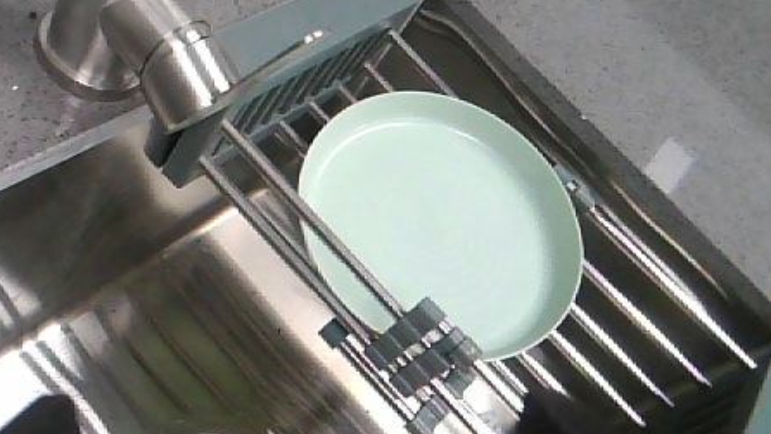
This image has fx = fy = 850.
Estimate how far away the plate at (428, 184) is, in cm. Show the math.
Actual span: about 18.5 cm
Endpoints: (353, 103), (557, 322)
Span in pixels = sqrt((557 - 353)^2 + (322 - 103)^2) = 299 px
Distance from the camera = focal length * actual span / span in pixels = 850 * 18.5 / 299 = 52.6 cm
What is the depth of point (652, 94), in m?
0.66
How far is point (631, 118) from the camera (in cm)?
63.0
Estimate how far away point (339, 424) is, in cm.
60.8
